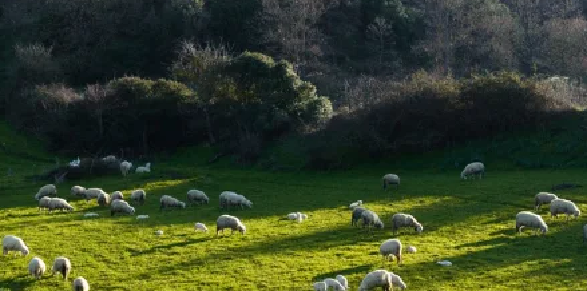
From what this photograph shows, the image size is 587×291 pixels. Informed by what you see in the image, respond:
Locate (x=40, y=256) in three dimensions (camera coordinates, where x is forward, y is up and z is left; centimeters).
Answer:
(3473, -395, 892)

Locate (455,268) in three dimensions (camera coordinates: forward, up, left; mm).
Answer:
(33063, -3970, -5104)

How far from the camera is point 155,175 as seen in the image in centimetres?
5548

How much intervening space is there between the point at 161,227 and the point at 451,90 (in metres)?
25.4

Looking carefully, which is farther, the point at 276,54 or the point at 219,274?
the point at 276,54

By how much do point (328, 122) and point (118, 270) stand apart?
30276 mm

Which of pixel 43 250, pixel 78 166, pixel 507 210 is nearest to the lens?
pixel 43 250

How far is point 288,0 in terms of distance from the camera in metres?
80.9

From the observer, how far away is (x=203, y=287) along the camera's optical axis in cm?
3133

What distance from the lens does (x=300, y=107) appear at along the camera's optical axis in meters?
63.1

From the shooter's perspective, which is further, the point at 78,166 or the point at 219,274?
the point at 78,166

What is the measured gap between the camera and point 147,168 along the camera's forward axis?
184 ft

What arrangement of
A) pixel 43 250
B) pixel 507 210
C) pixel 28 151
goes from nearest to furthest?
pixel 43 250, pixel 507 210, pixel 28 151

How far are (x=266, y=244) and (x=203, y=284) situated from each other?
5.81 metres

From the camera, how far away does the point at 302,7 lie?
3141 inches

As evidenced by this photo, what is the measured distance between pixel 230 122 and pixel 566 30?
3253 cm

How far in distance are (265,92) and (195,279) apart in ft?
105

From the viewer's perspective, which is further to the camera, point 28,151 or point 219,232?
point 28,151

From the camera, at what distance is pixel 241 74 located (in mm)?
63980

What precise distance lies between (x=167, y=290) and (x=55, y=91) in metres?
41.2

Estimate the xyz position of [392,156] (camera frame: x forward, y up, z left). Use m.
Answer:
(59.46, -0.68, -5.61)

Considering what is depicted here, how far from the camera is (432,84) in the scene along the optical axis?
199 ft

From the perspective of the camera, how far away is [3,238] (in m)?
35.9
